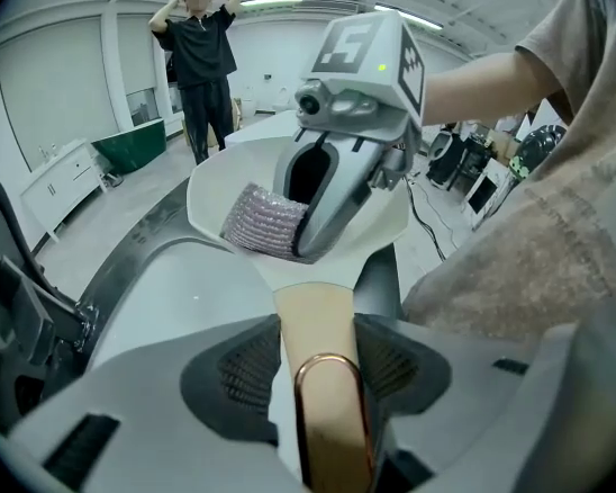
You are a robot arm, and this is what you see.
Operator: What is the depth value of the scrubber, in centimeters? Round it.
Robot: It's roughly 11 cm from the lens.
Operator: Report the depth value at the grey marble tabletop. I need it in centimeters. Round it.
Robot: I can't tell, because I don't see any grey marble tabletop.
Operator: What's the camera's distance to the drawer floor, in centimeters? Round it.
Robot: I'd need a view that shows the drawer floor, and this one doesn't.
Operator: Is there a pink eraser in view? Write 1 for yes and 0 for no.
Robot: 0
